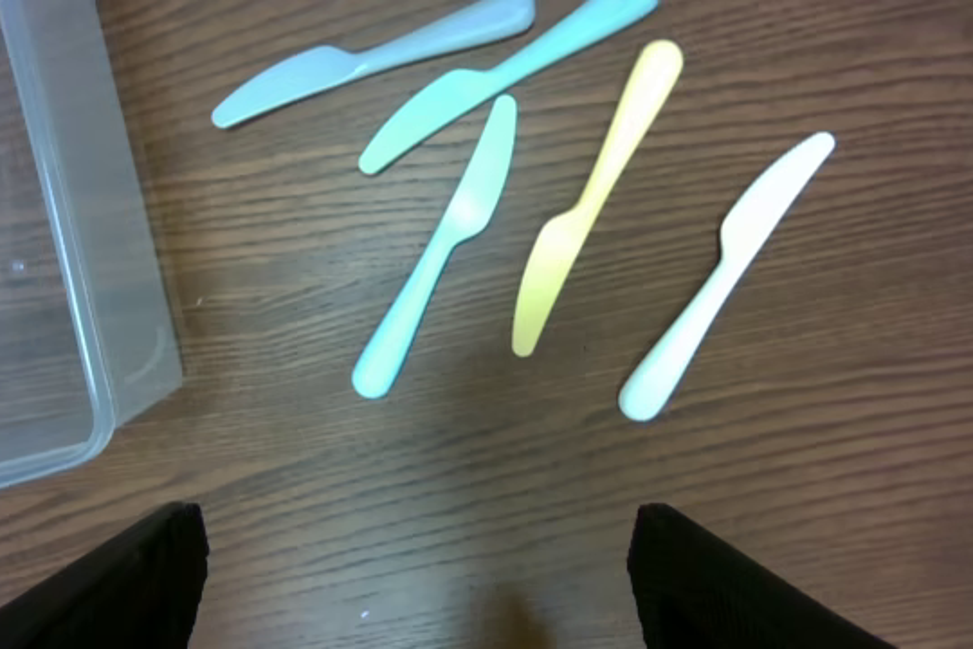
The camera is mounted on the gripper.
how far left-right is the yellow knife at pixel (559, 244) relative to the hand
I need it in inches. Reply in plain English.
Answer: To be in line with the yellow knife at pixel (559, 244), the fingertips should slide 3 in to the right.
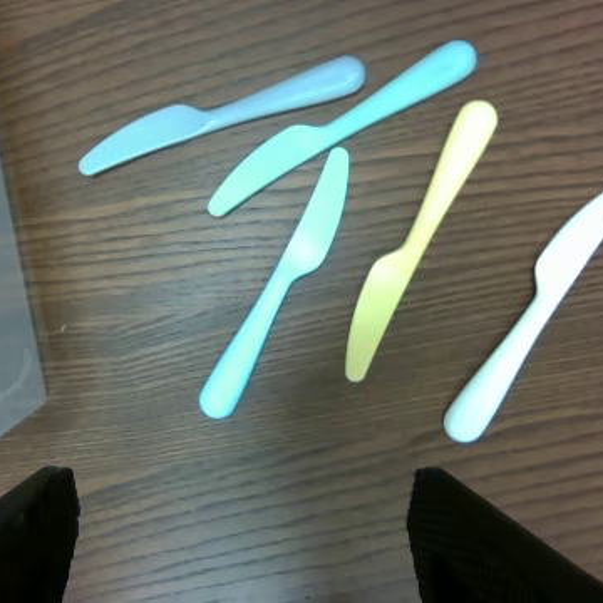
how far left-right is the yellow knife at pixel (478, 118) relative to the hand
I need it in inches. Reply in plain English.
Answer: To be in line with the yellow knife at pixel (478, 118), the fingertips should slide 5 in to the right.
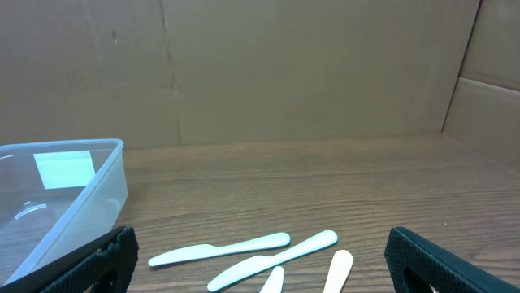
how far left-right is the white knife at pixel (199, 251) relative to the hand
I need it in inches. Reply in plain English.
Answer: To be in line with the white knife at pixel (199, 251), the fingertips should slide 3 in to the left.
